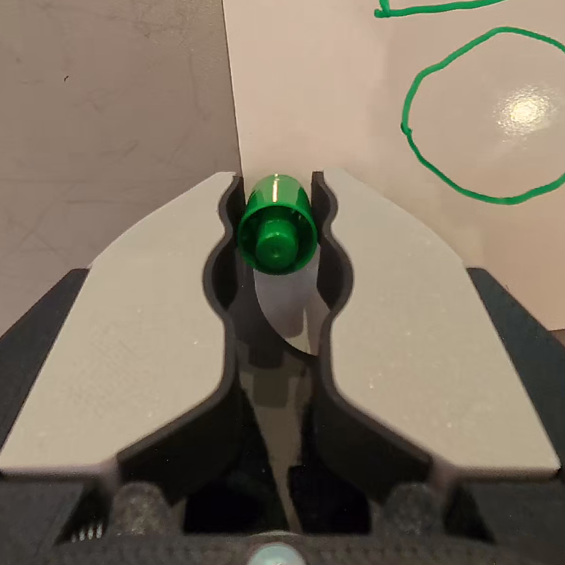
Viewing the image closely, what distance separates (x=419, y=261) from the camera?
3.75 inches

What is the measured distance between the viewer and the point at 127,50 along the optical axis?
143 millimetres

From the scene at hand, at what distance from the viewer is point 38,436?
0.223ft

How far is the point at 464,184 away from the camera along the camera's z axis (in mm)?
148

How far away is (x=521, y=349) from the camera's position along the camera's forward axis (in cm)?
7.9

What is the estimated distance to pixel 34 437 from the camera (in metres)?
0.068

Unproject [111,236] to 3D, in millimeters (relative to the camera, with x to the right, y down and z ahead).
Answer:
(-46, -13, 141)

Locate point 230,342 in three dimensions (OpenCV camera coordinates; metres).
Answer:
(-0.008, 0.008, 0.080)

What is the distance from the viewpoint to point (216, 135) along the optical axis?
0.472 ft

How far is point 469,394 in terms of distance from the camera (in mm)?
73

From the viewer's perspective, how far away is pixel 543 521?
6.1cm
